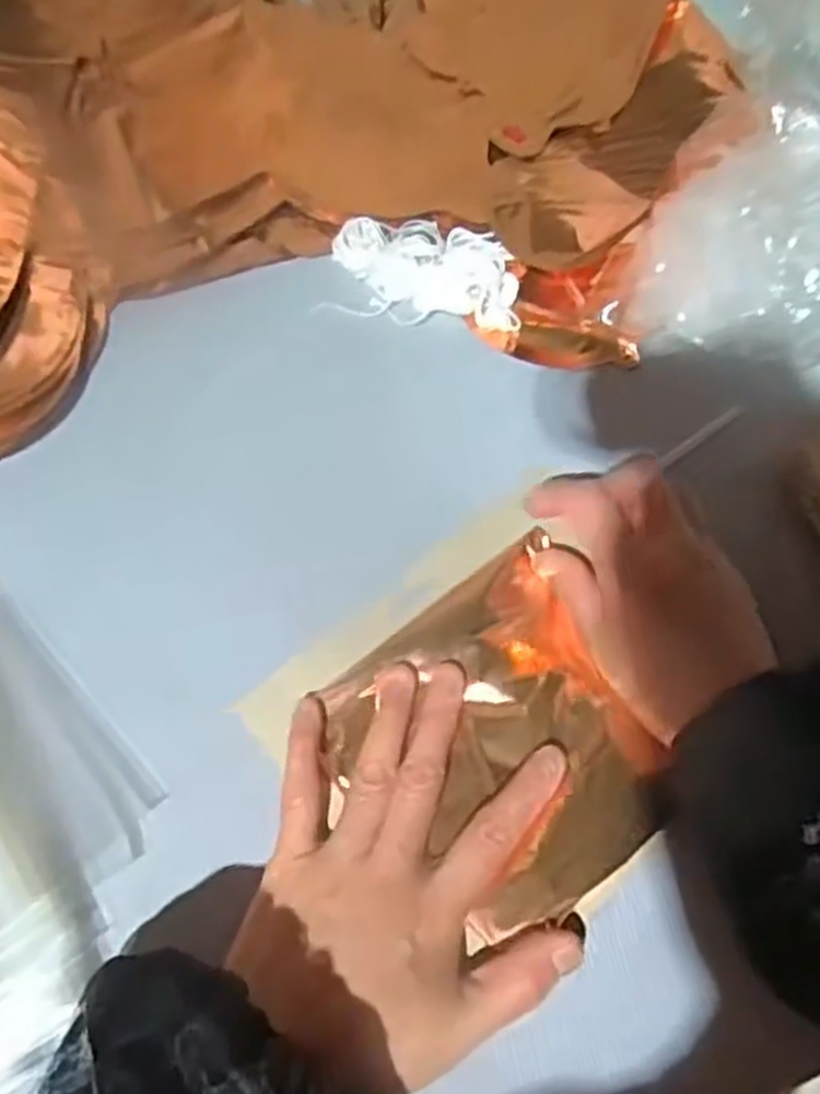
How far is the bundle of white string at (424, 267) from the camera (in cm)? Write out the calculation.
Endpoints: (331, 254), (519, 283)
Physical span ≈ 11.0 cm
Span in pixels = √((519 - 331)² + (283 - 254)²) = 190 px
Focal length ≈ 870 px
Distance from the camera = focal length × physical span / span in pixels = 870 × 11.0 / 190 = 50.4 cm
